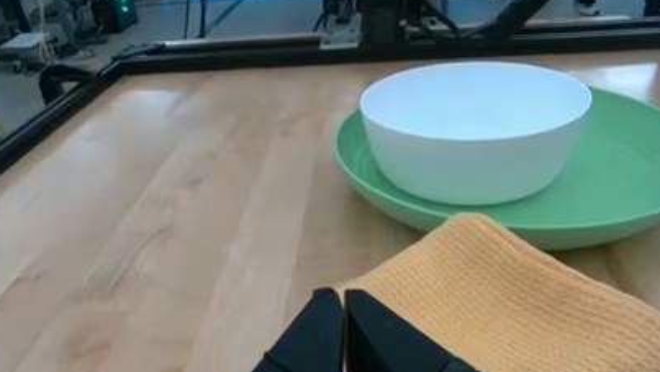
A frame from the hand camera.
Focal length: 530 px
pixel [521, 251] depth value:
242 mm
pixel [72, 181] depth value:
463 mm
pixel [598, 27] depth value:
729 mm
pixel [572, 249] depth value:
334 mm
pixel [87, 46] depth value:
4351 mm
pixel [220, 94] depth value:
642 mm
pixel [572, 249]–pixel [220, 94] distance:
444 mm
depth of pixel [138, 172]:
469 mm
